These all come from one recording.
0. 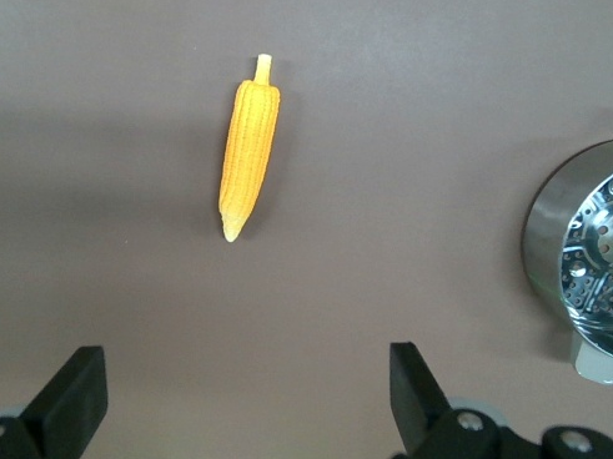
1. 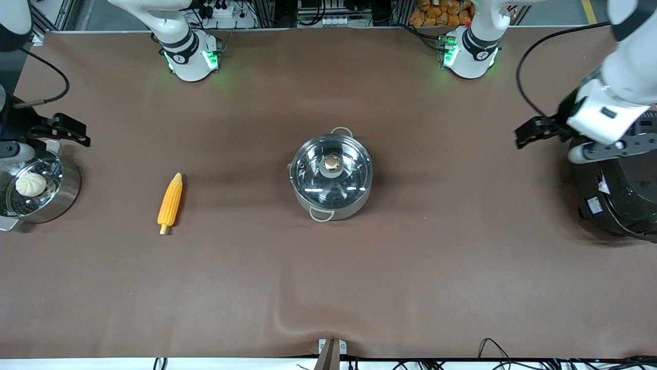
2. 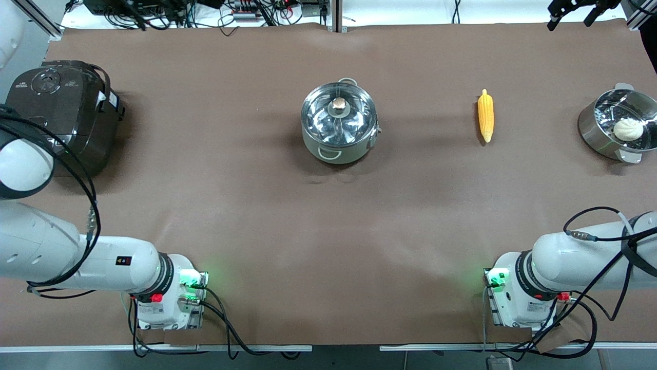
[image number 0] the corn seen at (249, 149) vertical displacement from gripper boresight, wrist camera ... 0.045 m up
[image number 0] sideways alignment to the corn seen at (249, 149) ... 0.020 m left
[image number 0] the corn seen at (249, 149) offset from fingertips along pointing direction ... 0.356 m
